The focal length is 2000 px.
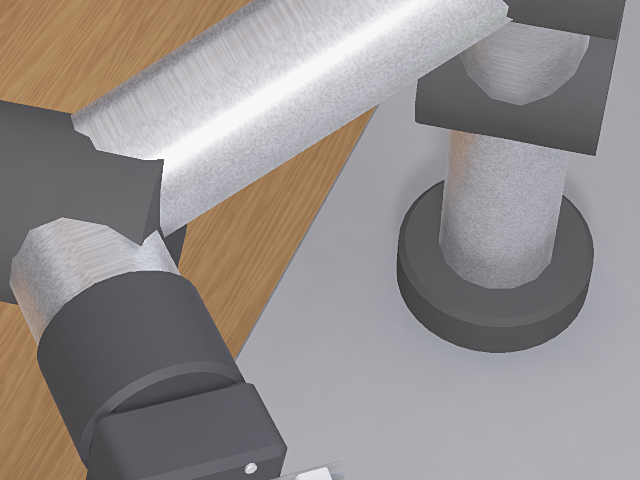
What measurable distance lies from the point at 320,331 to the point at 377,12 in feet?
1.258

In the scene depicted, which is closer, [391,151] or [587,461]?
[587,461]

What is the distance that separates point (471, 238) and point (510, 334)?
66 millimetres

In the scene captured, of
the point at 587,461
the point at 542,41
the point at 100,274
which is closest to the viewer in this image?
the point at 100,274

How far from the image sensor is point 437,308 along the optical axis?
116.6 cm

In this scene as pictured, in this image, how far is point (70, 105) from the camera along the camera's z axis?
94.22 inches

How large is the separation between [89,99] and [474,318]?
131.0cm

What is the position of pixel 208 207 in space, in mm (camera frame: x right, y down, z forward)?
(-49, -14, 877)

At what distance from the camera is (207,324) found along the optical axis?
0.821 metres

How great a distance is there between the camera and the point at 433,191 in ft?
3.980

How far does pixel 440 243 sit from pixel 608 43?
0.704 ft

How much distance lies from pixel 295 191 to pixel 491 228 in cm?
120.0

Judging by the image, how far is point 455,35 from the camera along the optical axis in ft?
2.801

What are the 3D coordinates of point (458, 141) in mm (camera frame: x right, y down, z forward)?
(76, -54, 1091)

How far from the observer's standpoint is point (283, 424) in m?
1.154

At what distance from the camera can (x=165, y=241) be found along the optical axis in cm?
88.5

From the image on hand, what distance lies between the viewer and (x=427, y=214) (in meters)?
1.203

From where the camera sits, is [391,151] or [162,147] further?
[391,151]

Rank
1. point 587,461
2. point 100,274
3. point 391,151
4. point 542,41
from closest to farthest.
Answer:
point 100,274 → point 542,41 → point 587,461 → point 391,151

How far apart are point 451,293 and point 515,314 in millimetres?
39

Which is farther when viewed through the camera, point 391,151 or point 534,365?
point 391,151

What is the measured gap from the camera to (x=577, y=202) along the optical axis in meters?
1.254

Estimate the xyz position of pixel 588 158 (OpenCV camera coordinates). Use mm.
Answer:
(171, -52, 1275)
